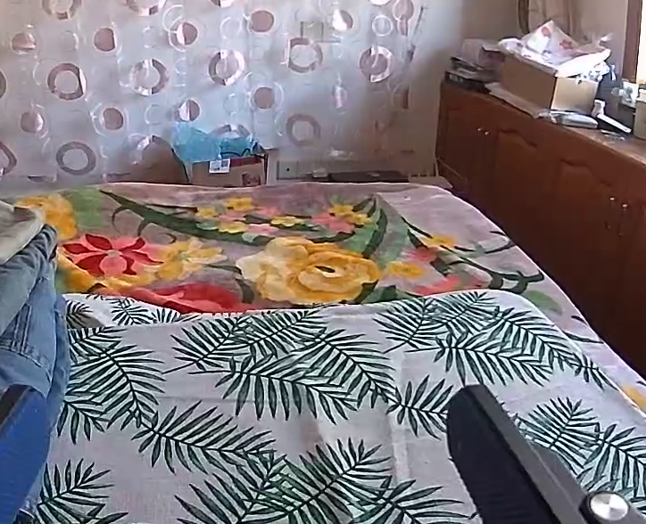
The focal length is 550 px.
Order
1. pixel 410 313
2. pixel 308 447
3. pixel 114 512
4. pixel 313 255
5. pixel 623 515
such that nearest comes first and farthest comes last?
pixel 623 515, pixel 114 512, pixel 308 447, pixel 410 313, pixel 313 255

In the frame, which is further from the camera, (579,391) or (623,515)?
(579,391)

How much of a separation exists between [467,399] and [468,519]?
0.933 feet

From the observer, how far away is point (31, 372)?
0.330 metres

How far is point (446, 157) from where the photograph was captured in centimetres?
235.6

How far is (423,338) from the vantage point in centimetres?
53.2

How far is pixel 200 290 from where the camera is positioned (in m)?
1.084

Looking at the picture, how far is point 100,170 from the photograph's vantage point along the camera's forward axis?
79.40 inches

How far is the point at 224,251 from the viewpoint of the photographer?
1.241 m

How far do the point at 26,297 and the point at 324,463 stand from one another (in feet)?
0.799

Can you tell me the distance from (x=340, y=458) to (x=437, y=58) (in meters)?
2.168

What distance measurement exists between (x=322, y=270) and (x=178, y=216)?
42.4 centimetres

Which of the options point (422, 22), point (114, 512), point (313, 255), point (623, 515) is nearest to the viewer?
point (623, 515)

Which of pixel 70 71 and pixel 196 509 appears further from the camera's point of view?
pixel 70 71

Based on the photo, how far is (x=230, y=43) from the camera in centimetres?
197.7

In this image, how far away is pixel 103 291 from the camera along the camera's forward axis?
100.6 cm

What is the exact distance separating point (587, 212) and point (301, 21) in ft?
4.152

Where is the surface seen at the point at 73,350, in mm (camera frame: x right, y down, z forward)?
(-226, 83, 464)

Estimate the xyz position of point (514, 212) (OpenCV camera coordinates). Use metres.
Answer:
(0.709, -0.177, 1.944)

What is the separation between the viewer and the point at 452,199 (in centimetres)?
160.4

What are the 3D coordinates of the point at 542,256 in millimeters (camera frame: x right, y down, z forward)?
(765, -17, 1814)

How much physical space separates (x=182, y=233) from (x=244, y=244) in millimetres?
159

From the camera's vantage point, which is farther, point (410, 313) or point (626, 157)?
point (626, 157)
